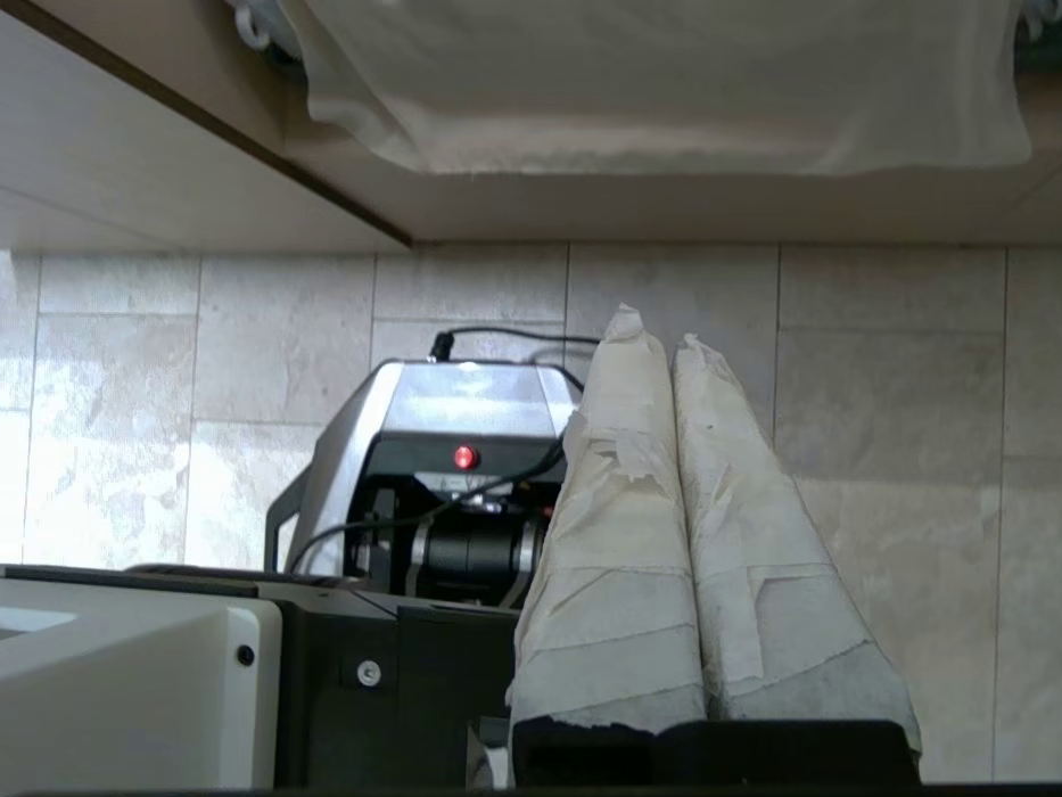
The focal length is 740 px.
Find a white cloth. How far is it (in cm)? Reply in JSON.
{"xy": [496, 87], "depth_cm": 74.4}
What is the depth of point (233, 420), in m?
1.27
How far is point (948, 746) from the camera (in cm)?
110.3
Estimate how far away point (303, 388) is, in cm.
124.6
